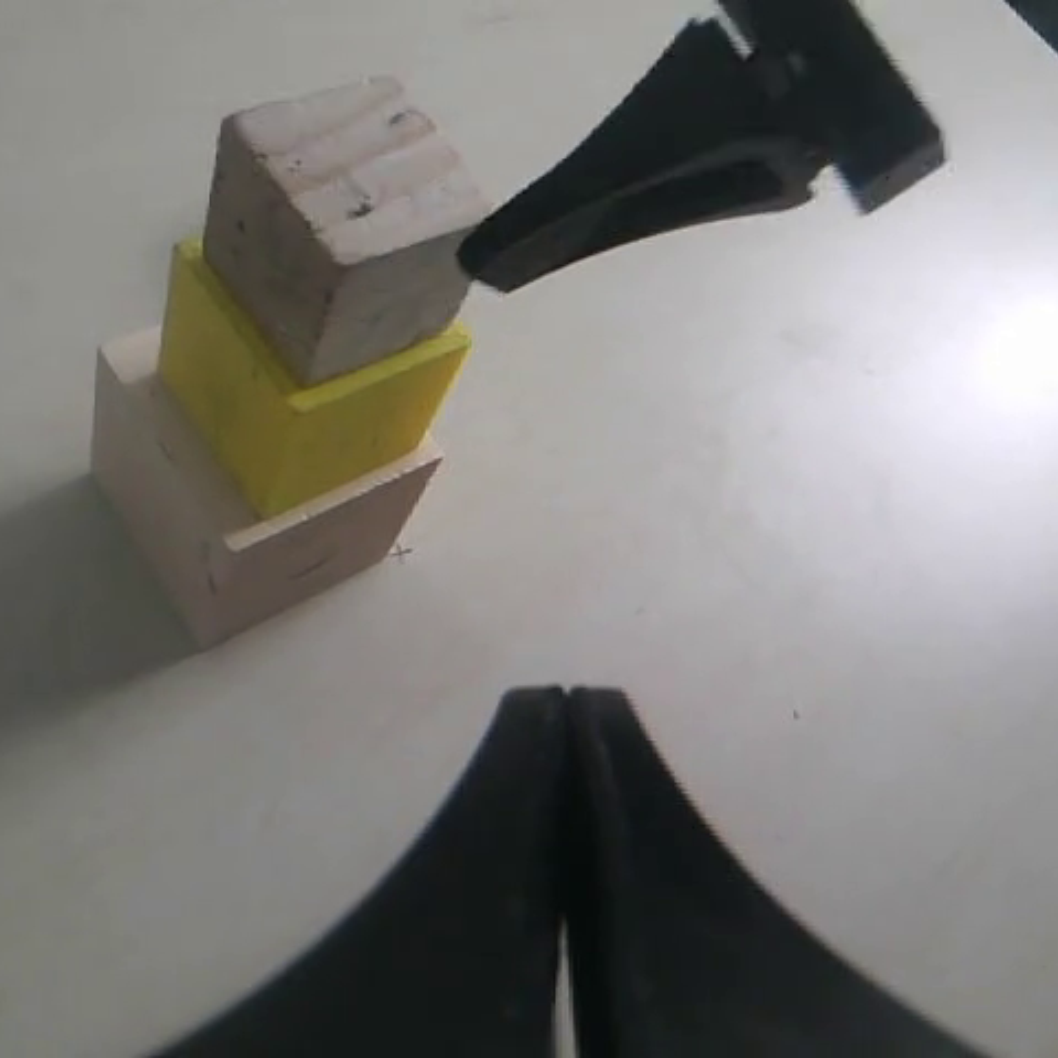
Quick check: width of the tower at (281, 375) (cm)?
8.6 cm
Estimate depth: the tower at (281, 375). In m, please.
0.279 m
